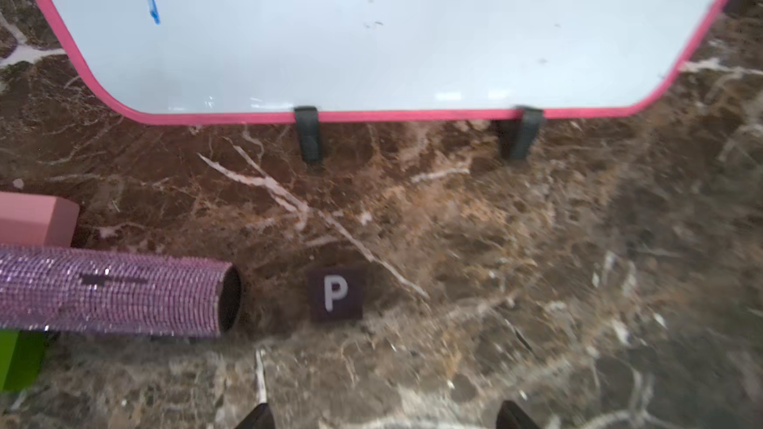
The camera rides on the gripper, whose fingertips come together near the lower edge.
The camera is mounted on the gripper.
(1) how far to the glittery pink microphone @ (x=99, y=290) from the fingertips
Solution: 14.1 centimeters.
